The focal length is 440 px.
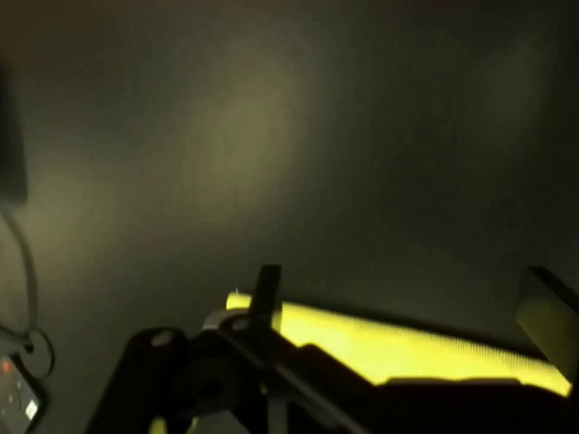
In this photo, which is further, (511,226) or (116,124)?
(116,124)

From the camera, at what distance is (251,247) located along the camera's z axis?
0.391 metres

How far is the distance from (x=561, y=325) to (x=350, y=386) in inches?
3.25

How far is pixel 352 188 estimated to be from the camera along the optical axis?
33.7cm

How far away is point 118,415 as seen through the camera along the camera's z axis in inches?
3.32

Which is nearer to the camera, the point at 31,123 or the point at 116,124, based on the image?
the point at 116,124

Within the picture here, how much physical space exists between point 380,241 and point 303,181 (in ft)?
0.262

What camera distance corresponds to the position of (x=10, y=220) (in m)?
0.570

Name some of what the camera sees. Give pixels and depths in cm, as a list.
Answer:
- remote [13, 395]: 61.4 cm

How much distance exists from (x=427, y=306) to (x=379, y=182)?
98 mm

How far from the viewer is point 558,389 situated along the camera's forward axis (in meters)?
0.275

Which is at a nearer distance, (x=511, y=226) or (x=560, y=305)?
(x=560, y=305)

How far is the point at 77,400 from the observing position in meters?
0.548

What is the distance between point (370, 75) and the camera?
0.319 meters

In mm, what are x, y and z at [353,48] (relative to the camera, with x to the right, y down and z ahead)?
(48, -124, 323)

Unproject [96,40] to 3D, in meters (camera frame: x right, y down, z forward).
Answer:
(-0.191, -0.176, 0.456)

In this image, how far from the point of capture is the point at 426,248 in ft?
1.026

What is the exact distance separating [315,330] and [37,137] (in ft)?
1.285
